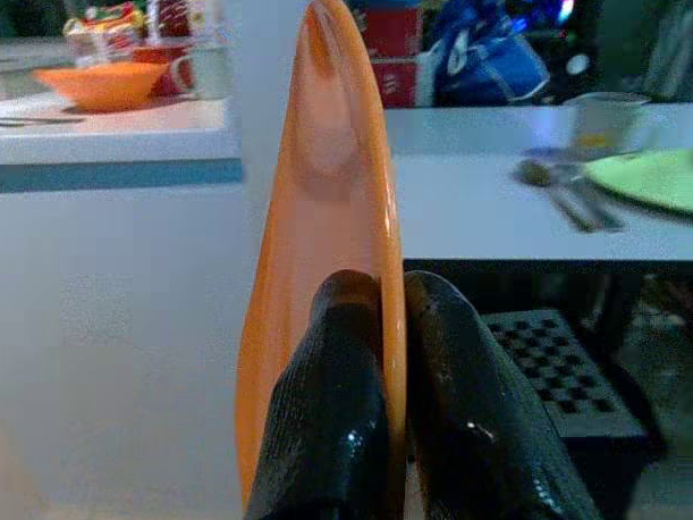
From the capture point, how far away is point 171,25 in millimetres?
880

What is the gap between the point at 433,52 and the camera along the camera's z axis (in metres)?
1.031

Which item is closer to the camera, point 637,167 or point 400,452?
point 400,452

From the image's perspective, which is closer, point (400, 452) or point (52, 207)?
point (400, 452)

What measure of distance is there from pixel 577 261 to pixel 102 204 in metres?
0.569

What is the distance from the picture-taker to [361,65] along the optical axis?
0.301 feet

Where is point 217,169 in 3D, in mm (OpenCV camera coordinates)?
(-158, -110, 559)

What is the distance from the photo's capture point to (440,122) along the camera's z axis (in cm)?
86.8

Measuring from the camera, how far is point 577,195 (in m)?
0.517

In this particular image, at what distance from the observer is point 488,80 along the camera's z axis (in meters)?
1.048

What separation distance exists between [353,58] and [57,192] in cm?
64.0

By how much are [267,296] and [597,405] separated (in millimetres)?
816

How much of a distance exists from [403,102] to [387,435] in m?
1.055

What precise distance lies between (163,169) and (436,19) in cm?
81.7

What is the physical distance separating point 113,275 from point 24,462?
0.552m

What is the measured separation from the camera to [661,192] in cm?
49.8

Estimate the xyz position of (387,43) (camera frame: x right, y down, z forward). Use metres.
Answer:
(0.088, -0.469, 0.983)

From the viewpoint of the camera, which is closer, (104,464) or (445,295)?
(445,295)

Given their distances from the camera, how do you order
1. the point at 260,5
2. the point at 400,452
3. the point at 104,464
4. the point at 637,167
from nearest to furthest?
the point at 400,452 < the point at 260,5 < the point at 637,167 < the point at 104,464

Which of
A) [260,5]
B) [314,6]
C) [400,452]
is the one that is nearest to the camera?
[400,452]

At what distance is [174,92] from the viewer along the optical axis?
78.8 cm

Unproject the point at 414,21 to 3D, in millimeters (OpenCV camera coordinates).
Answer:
(145, -509, 963)

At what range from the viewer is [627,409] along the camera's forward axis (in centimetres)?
82.5
